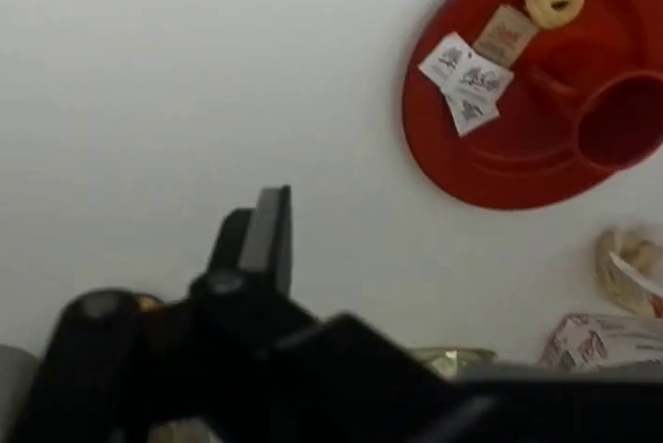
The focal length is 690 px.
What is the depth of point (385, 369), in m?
0.089
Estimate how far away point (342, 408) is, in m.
0.085
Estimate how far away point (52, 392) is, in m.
0.089
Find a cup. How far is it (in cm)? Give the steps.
Position in the image: (626, 122)
Edge pixels: (579, 49), (648, 156)
Span in the image = sqrt((648 - 579)**2 + (156 - 49)**2) = 127 px
Actual span ~ 10.7 cm
Depth = focal length * actual span / span in the image = 690 * 10.7 / 127 = 58.1 cm
